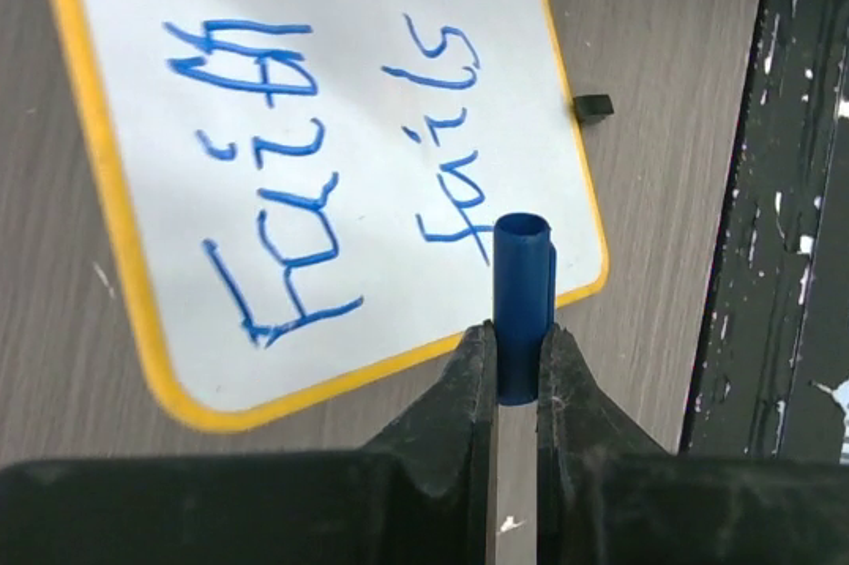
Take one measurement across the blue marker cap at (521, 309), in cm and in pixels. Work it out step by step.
Physical size ≈ 1.2 cm
Endpoints: (494, 309), (553, 309)
Size in the image = 553 − 494 = 59 px
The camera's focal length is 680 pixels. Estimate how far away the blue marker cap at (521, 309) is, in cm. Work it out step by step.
Distance = focal length × physical size ÷ size in the image = 680 × 1.2 ÷ 59 = 13.8 cm
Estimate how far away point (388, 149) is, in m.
0.285
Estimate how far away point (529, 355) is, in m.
0.122
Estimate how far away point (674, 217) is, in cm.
44.5
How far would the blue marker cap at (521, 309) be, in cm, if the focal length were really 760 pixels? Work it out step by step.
Distance = focal length × physical size ÷ size in the image = 760 × 1.2 ÷ 59 = 15.5 cm
